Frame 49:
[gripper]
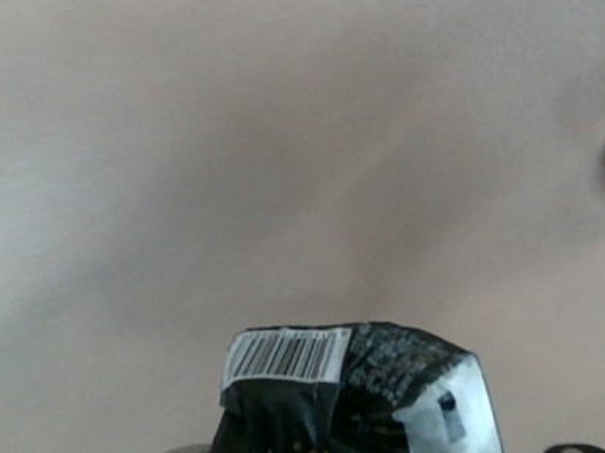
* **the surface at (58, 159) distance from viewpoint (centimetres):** 20.2
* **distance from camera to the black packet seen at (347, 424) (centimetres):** 12.9
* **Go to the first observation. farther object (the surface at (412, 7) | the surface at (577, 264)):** surface at (577, 264)
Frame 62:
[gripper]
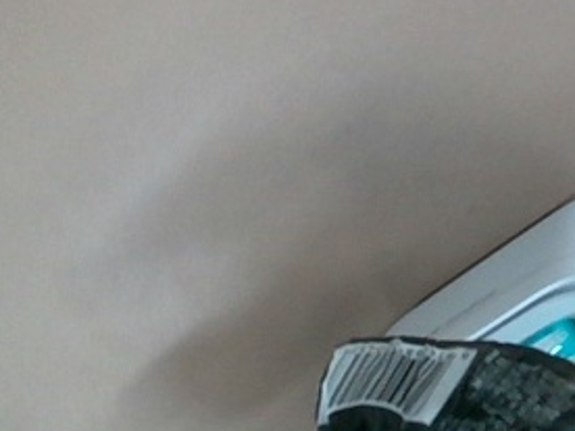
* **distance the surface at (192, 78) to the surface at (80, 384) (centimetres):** 21.7
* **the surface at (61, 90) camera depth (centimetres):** 45.7
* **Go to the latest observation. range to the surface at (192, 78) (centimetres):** 42.2
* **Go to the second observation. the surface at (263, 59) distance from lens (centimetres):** 40.3
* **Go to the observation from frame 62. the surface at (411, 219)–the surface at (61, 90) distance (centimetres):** 20.3
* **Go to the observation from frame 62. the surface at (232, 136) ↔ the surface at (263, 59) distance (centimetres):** 4.5
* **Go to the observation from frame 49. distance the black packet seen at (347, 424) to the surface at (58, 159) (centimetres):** 13.2
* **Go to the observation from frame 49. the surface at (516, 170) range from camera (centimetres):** 19.6
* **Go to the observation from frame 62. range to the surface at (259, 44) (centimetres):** 40.1
